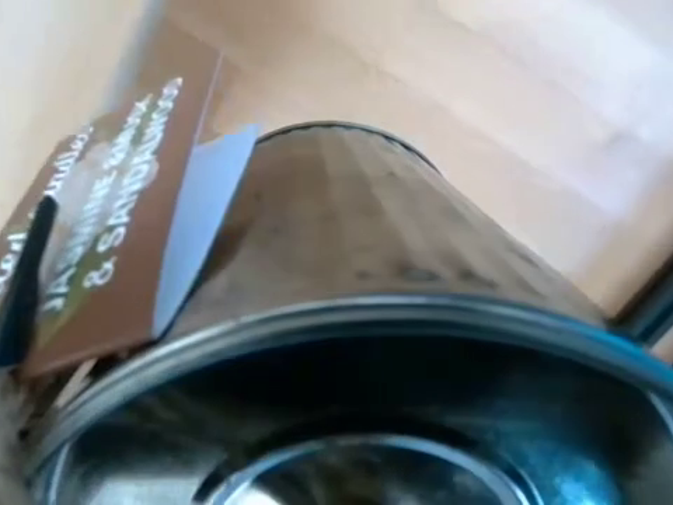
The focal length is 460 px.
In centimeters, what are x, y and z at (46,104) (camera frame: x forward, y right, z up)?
(31.1, -21.3, 10.9)

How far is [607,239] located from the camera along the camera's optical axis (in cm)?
32.8

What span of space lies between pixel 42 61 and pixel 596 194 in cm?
39.7

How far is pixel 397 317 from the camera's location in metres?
0.064

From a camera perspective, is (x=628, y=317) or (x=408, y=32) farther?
(x=628, y=317)

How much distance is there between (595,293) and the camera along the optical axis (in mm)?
337

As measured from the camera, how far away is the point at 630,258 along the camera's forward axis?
33.0 cm

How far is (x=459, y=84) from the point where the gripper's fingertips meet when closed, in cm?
24.7

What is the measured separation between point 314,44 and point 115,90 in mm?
145

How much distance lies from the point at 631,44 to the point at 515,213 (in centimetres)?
12.1

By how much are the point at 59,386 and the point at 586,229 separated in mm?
338

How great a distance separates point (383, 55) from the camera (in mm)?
301

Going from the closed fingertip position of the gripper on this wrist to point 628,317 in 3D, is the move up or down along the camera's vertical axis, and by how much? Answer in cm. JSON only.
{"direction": "down", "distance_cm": 2.7}

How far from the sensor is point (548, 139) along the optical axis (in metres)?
0.312

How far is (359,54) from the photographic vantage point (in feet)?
0.988

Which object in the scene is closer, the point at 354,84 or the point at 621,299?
the point at 354,84

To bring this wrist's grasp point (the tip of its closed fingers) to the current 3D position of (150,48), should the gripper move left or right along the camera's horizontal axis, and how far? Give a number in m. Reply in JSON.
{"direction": "left", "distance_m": 0.128}

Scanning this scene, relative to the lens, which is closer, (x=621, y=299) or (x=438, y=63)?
(x=438, y=63)

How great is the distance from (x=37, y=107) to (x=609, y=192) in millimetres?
407

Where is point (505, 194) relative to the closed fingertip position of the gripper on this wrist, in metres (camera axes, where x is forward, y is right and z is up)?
(0.212, 0.115, 0.057)

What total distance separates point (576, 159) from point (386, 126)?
127mm

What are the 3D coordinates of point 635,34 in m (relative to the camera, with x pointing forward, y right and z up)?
(0.296, 0.182, 0.134)

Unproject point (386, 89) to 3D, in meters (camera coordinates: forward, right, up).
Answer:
(0.306, 0.032, 0.109)

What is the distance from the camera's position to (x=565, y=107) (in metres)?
0.307

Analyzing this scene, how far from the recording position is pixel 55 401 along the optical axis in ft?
0.193
